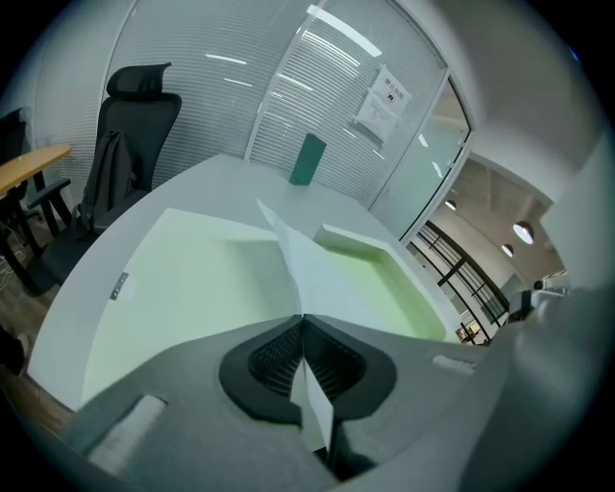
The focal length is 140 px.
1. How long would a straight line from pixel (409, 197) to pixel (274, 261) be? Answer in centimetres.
Approximately 186 centimetres.
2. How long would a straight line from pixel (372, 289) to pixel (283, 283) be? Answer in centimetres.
Approximately 18 centimetres.
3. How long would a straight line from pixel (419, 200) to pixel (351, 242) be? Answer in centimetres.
Approximately 186 centimetres.
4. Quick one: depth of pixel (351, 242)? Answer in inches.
Approximately 13 inches.
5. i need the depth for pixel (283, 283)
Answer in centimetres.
Approximately 22 centimetres.
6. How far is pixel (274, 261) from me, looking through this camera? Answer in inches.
Approximately 10 inches.
